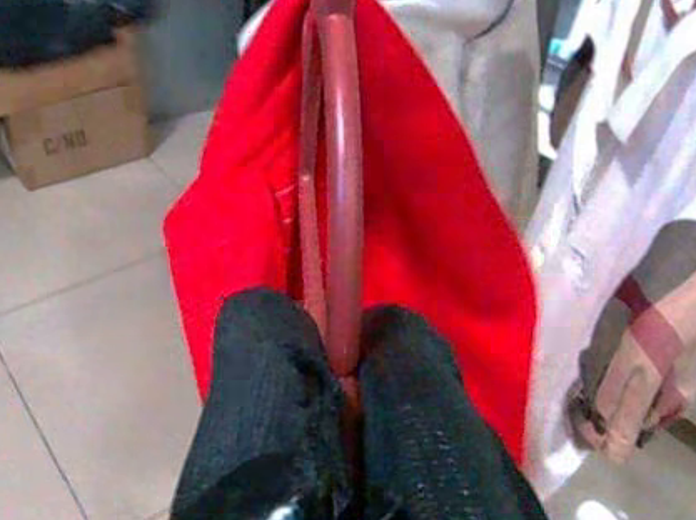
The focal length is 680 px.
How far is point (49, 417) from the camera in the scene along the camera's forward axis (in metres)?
1.086

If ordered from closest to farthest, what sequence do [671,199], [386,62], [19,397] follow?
[386,62]
[671,199]
[19,397]

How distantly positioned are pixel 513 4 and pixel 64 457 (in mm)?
912

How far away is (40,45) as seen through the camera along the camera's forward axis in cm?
17.2

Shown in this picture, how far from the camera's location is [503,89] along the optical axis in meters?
0.658

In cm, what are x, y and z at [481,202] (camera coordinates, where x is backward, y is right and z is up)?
(-15.1, 2.9, 1.3)

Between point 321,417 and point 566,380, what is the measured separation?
490mm

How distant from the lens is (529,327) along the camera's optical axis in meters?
0.157

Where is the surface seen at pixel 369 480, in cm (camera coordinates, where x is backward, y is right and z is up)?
(-6.4, 0.2, -2.1)

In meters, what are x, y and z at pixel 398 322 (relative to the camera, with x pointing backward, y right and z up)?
(-0.088, 0.006, -0.008)

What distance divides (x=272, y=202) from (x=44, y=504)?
0.994m

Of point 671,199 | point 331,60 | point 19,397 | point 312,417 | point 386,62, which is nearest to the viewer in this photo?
point 312,417

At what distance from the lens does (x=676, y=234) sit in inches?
15.43

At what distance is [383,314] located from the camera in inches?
3.57

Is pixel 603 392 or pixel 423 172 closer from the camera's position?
pixel 423 172

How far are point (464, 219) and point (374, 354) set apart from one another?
77mm

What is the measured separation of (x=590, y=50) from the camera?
61.0 centimetres

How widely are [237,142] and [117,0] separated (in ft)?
0.173

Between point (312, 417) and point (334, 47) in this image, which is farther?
point (334, 47)

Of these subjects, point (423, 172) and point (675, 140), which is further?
point (675, 140)

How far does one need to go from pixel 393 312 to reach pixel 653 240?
0.368 m

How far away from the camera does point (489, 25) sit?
0.572m

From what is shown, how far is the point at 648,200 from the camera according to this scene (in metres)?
0.437
